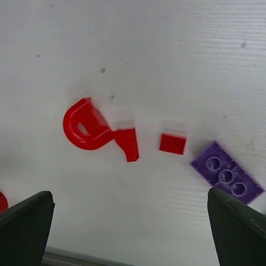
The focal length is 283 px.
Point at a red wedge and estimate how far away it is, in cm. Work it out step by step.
Location: (127, 143)
Edge pixels: (123, 129), (128, 161)
Apparent size = √((128 - 123)² + (161 - 129)²) = 32 px
True size ≈ 3.1 cm
Distance from the camera = focal length · true size / apparent size = 283 · 3.1 / 32 = 27.4 cm
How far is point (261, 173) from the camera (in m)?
0.263
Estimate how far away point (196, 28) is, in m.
0.246
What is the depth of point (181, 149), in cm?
26.5
